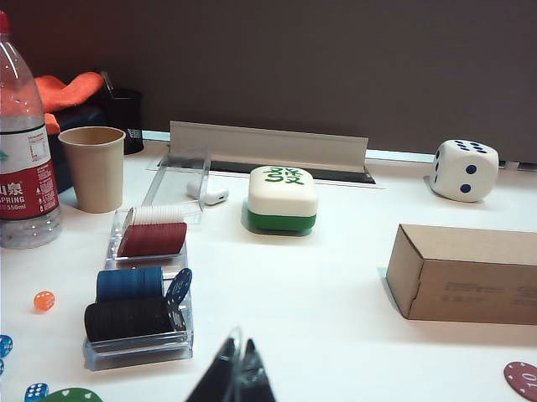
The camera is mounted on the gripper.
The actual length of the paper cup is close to 0.109 m.
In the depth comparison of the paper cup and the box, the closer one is the box.
